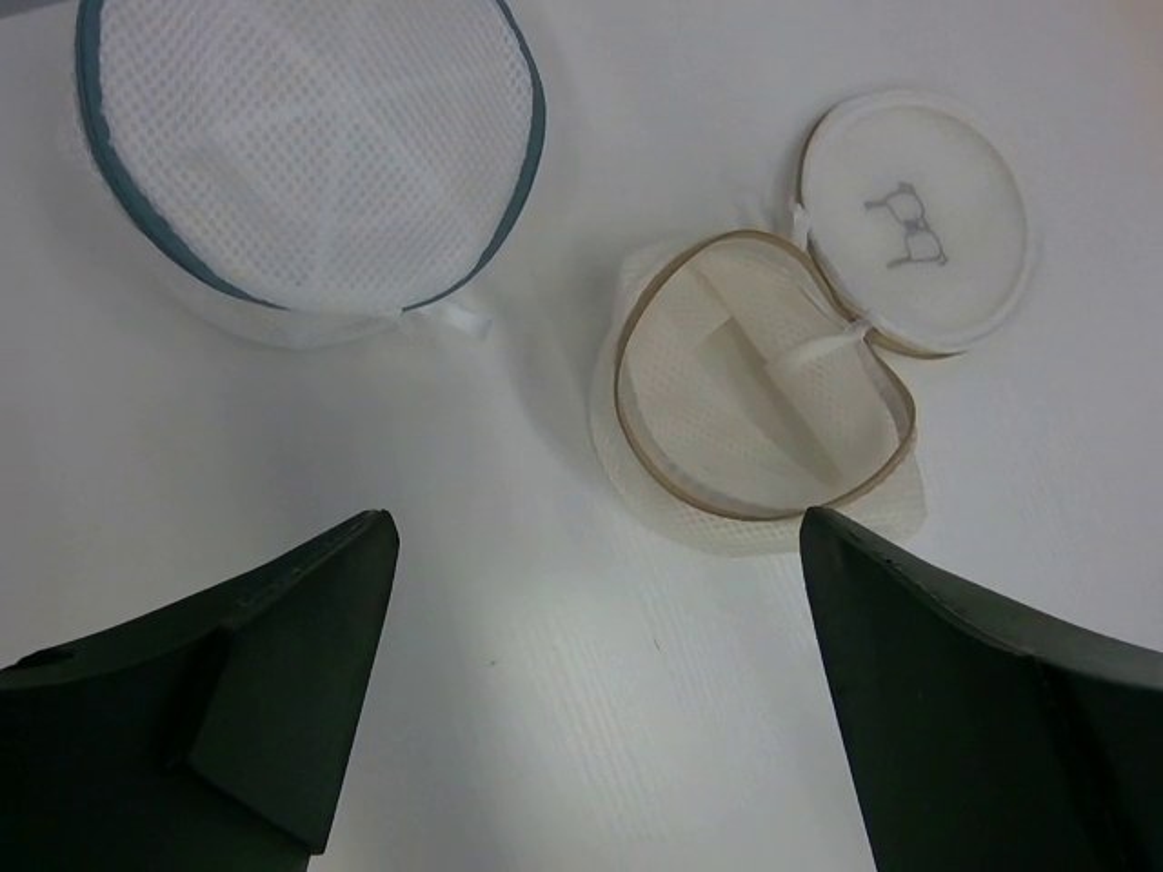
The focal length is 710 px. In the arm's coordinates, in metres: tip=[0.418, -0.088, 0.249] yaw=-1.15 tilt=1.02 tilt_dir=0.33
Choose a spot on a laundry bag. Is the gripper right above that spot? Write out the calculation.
Laundry bag: pixel (749, 404)
Where the gripper would land: (539, 537)
Gap right in the picture ≈ 0.105 m
Gap up in the picture ≈ 0.067 m
Picture right, in the arm's axes = (cos(yaw), sin(yaw)) = (cos(-1.15), sin(-1.15)) = (0.408, -0.913)
Picture up, in the arm's axes = (-sin(yaw), cos(yaw)) = (0.913, 0.408)
Move = gap right × picture right + gap up × picture up = 0.105 × (0.408, -0.913) + 0.067 × (0.913, 0.408) = (0.104, -0.069) m
New position = tip + move = (0.418, -0.088) + (0.104, -0.069) = (0.522, -0.157) m
Distance to move = √(0.104² + (-0.069)²) = 0.125 m
Lined up (within 0.02 m)? 0.125 ≥ 0.02, so no
